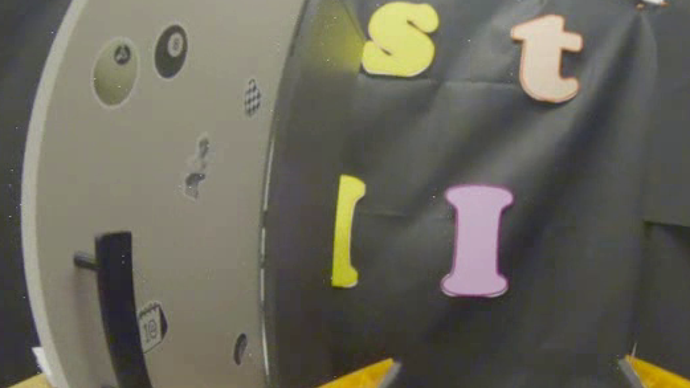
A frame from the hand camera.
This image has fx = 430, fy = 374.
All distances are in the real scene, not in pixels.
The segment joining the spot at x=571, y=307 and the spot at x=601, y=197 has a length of three hundred sixty-four millimetres.
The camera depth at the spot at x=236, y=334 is five hundred thirty-five millimetres.
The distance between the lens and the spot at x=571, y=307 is one thousand twenty-four millimetres.
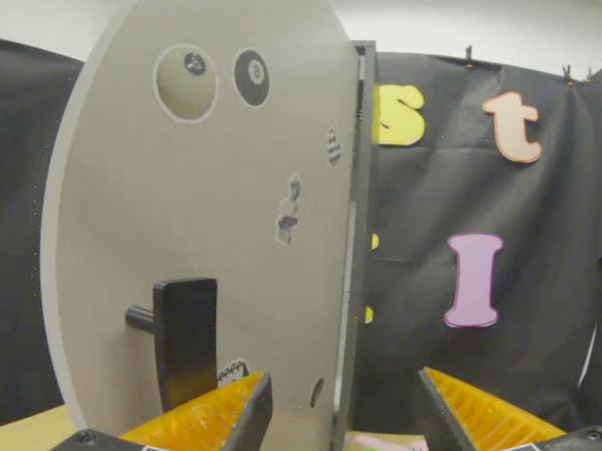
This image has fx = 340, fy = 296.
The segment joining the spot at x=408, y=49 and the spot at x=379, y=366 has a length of one thousand four hundred two millimetres.
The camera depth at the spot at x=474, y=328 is nine hundred thirty-one millimetres.
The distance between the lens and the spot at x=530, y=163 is nine hundred twenty millimetres.
